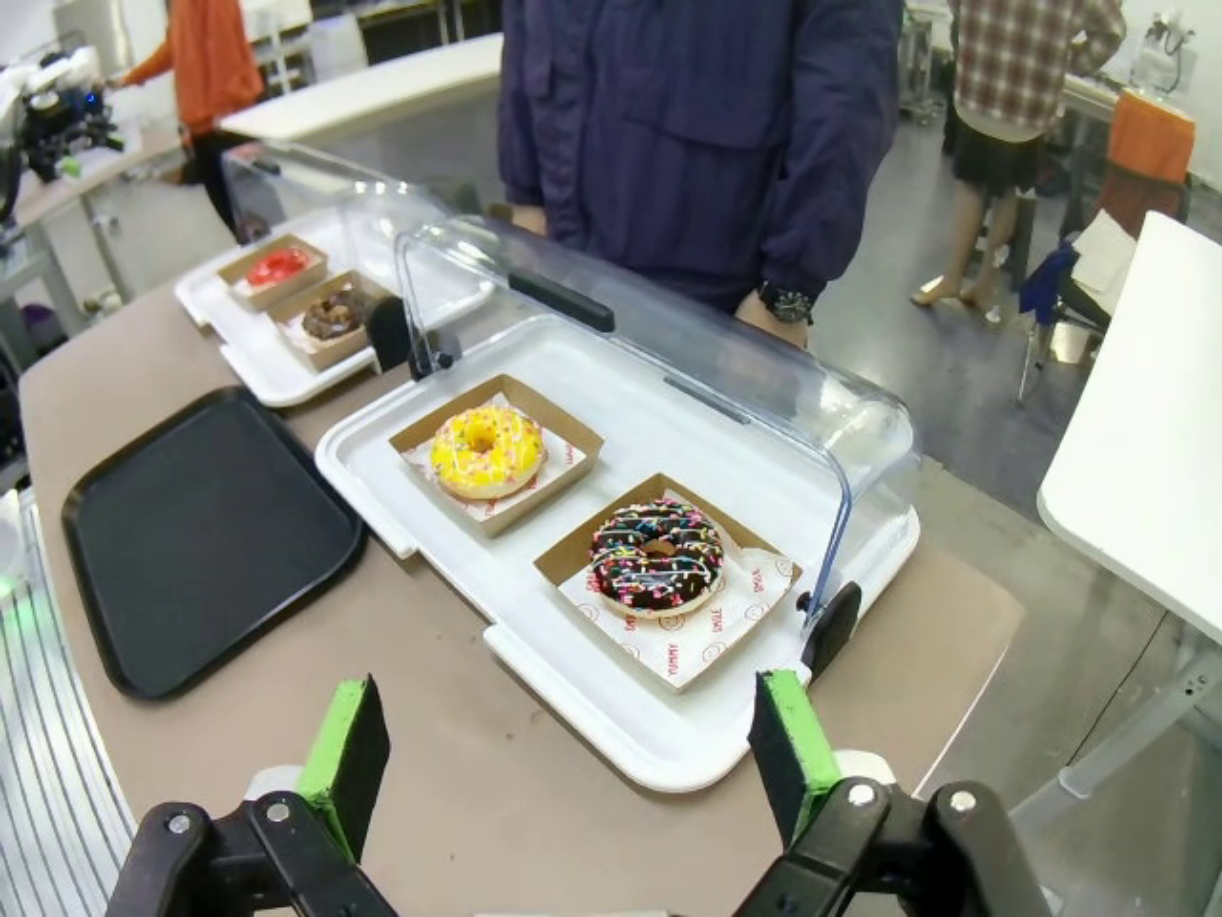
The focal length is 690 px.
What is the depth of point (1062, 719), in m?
1.227
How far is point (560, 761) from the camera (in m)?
0.408
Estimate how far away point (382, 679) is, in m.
0.452
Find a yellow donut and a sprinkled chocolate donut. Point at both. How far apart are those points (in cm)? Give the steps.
Yellow donut: pixel (489, 453), depth ≈ 55.5 cm
Sprinkled chocolate donut: pixel (655, 554), depth ≈ 46.9 cm
Gap in the image plane ≈ 14.8 cm
Depth gap = 55.5 - 46.9 = 8.6 cm
Straight-line distance = √(gap in the image plane² + depth gap²) = √(14.8² + 8.6²) = 17.1 cm
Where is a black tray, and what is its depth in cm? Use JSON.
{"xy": [210, 526], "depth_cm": 55.9}
